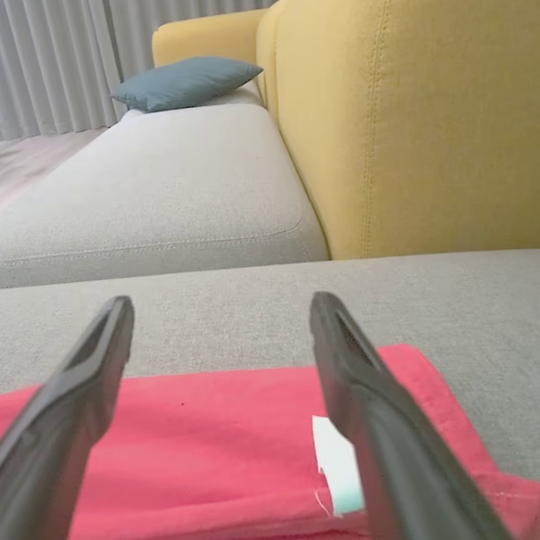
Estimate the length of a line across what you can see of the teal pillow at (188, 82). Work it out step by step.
Real size ≈ 52.0 cm
Edges: (122, 102), (252, 64)
Size in the image = sqrt((252 - 122)^2 + (102 - 64)^2) = 135 px
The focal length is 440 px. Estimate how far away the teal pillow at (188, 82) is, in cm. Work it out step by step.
Depth = focal length * real size / size in the image = 440 * 52.0 / 135 = 169.5 cm
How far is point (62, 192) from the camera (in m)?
0.757
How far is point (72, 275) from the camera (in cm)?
60.5
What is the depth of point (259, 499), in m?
0.178
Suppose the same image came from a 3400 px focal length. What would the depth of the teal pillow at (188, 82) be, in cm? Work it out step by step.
Depth = focal length * real size / size in the image = 3400 * 52.0 / 135 = 1309.6 cm
